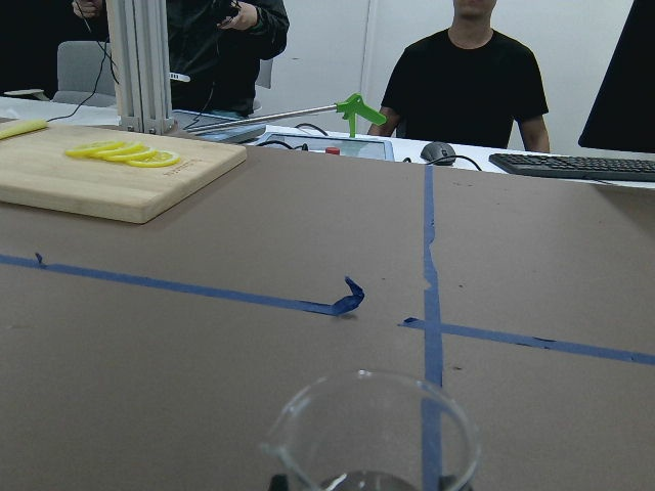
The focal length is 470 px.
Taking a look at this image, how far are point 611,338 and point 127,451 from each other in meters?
0.28

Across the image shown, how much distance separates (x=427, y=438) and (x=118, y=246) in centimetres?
26.7

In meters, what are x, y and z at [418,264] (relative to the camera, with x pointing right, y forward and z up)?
(0.069, 0.368, -0.016)

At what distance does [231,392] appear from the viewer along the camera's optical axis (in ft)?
0.74

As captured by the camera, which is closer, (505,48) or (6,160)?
(6,160)

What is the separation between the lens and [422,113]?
65.87 inches

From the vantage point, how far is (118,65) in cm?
64.0

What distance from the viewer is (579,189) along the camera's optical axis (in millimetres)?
593

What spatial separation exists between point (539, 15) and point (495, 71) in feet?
2.98

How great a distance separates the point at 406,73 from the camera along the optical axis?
1.67m

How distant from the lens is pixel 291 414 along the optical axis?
21.6 cm

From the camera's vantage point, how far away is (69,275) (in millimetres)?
313

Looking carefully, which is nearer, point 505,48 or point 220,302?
point 220,302

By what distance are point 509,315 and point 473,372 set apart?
2.86 inches

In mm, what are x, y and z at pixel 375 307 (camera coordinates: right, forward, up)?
(30, 305, -41)

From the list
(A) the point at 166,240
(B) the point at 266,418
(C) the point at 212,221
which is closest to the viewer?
(B) the point at 266,418

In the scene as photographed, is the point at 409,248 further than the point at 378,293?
Yes

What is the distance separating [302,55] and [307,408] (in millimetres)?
2482

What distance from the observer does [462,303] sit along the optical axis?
0.32 meters

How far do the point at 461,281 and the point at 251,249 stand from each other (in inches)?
6.34

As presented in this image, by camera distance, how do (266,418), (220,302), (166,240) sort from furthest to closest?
(166,240)
(220,302)
(266,418)

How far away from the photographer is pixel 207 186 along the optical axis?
0.50m

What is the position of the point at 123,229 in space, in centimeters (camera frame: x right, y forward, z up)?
(-16.8, 38.7, 1.2)
